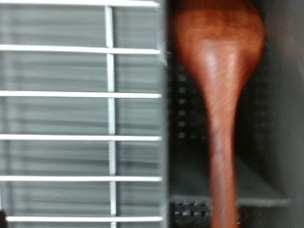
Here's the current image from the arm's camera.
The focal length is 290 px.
Operator: Please compute the straight-line distance between the point at x=194, y=9 and the reddish-brown wooden spoon located at x=220, y=105. Reply in plain English.
Robot: 4.4 centimeters or so.
Operator: Please compute the straight-line distance between the point at x=258, y=16 and the point at x=276, y=217. Reply in plain English.
Robot: 8.9 centimeters or so.
Operator: Please compute the straight-line distance between the point at x=128, y=32 and the point at x=145, y=175. Reply in plain English.
Robot: 10.8 centimeters or so.
Operator: Please compute the straight-line distance between the point at x=86, y=137 and the point at x=197, y=35. Reply in plain English.
Robot: 12.0 centimeters or so.
Operator: Find the depth of the reddish-brown wooden spoon located at x=220, y=105. Reply in plain English.
Robot: The camera is 11.3 centimeters from the reddish-brown wooden spoon located at x=220, y=105.
Operator: Is the point at x=197, y=35 less than 17 centimeters out from the lens?
Robot: Yes
Operator: The point at x=194, y=9 or the point at x=86, y=137, farther from camera? Reply in plain English.
Robot: The farther one is the point at x=86, y=137.
